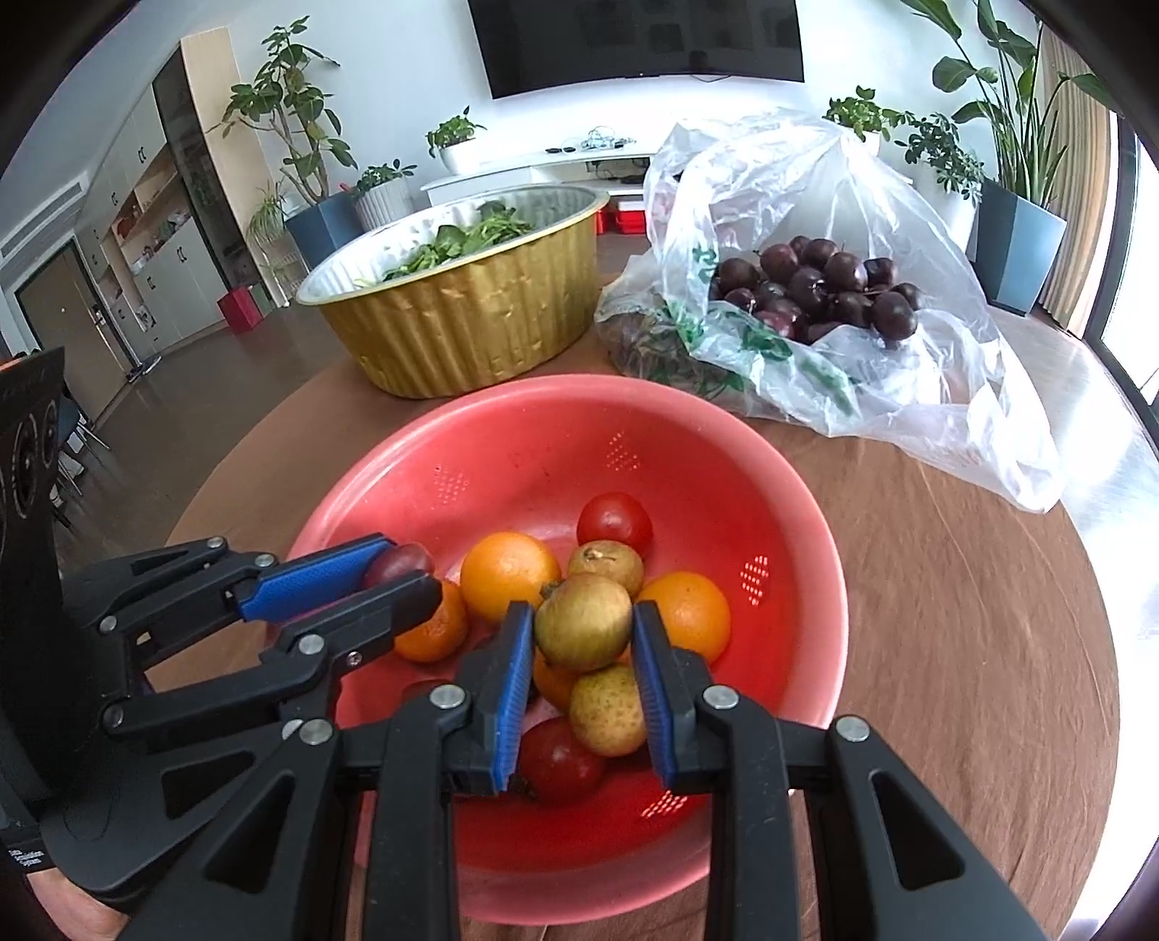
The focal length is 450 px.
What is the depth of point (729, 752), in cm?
6.6
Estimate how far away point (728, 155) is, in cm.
19.6
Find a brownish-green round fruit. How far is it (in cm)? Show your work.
Position in the image: (585, 619)
Opposite edges: (582, 573), (582, 671)
Apparent span = 671 - 573 = 98 px
True span ≈ 2.6 cm
Distance from the camera = focal length · true span / apparent span = 450 · 2.6 / 98 = 11.9 cm
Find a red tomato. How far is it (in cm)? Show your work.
Position in the image: (617, 517)
Opposite edges: (580, 515), (652, 528)
Apparent span = √((652 - 580)² + (528 - 515)²) = 73 px
True span ≈ 2.9 cm
Distance from the camera = focal length · true span / apparent span = 450 · 2.9 / 73 = 17.9 cm
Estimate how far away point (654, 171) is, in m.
0.215
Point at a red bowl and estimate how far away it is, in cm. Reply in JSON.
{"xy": [516, 455], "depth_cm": 19.6}
